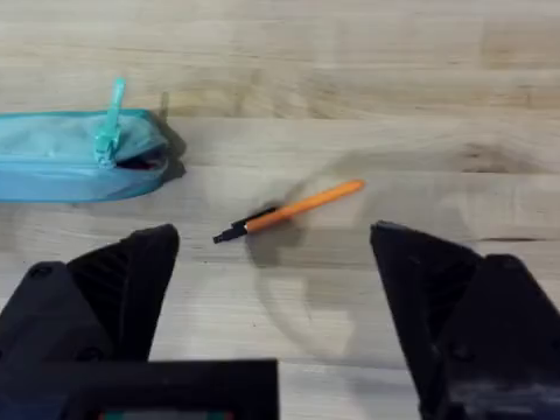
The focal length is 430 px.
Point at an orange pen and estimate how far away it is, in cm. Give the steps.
Pixel: (274, 215)
Opposite edges: (213, 239), (360, 180)
Size in the image = √((360 − 213)² + (239 − 180)²) = 158 px
Actual size ≈ 14.5 cm
Distance = focal length × actual size ÷ size in the image = 430 × 14.5 ÷ 158 = 39.5 cm
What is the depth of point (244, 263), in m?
0.399
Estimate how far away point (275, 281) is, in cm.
39.6
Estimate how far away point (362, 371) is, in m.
0.389
